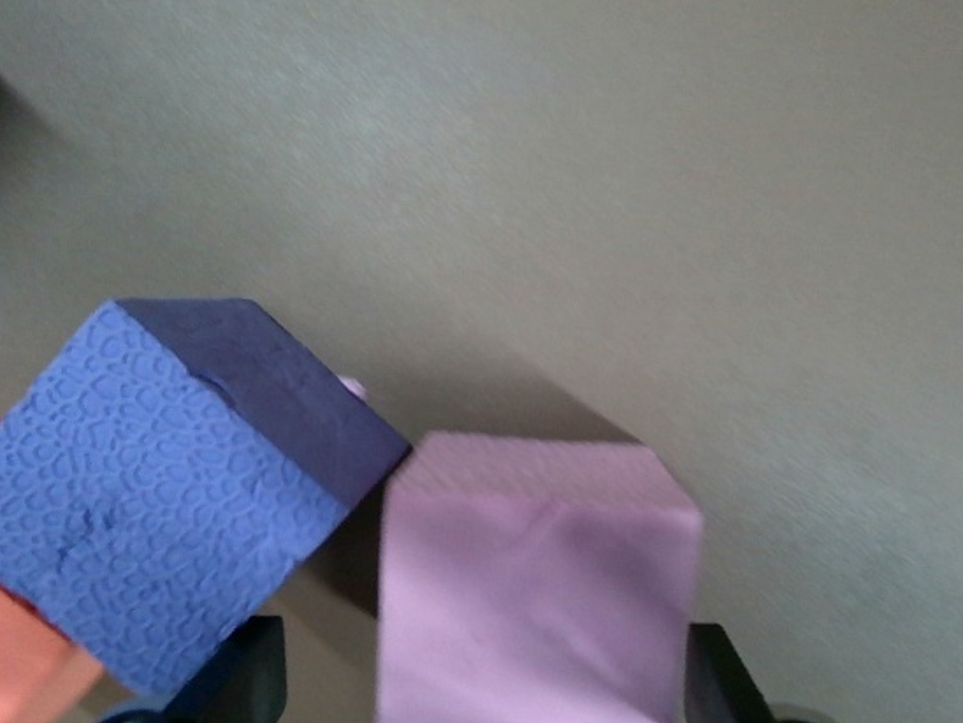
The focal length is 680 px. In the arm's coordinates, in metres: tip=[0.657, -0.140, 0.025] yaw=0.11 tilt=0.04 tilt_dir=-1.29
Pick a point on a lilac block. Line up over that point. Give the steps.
Lilac block: pixel (535, 628)
Where the gripper would land: (486, 657)
Error right in the picture ~ 0.011 m
Error up in the picture ~ 0.022 m
Picture right, in the arm's axes = (cos(yaw), sin(yaw)) = (cos(0.11), sin(0.11)) = (0.994, 0.110)
Picture up, in the arm's axes = (-sin(yaw), cos(yaw)) = (-0.110, 0.994)
Move = error right * picture right + error up * picture up = 0.011 * (0.994, 0.110) + 0.022 * (-0.110, 0.994) = (0.009, 0.023) m
Goal = tip + move = (0.657, -0.140) + (0.009, 0.023) = (0.666, -0.117) m
Length of the move = sqrt(0.009**2 + 0.023**2) = 0.025 m
Already lined up (within 0.02 m)? 0.025 >= 0.02, so no
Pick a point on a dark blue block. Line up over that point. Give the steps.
Dark blue block: pixel (157, 489)
Where the gripper would land: (486, 657)
Error right in the picture ~ -0.060 m
Error up in the picture ~ 0.051 m
Picture right, in the arm's axes = (cos(yaw), sin(yaw)) = (cos(0.11), sin(0.11)) = (0.994, 0.110)
Picture up, in the arm's axes = (-sin(yaw), cos(yaw)) = (-0.110, 0.994)
Move = error right * picture right + error up * picture up = -0.060 * (0.994, 0.110) + 0.051 * (-0.110, 0.994) = (-0.065, 0.044) m
Goal = tip + move = (0.657, -0.140) + (-0.065, 0.044) = (0.592, -0.096) m
Length of the move = sqrt((-0.065)**2 + 0.044**2) = 0.078 m
Already lined up (within 0.02 m)? 0.078 >= 0.02, so no
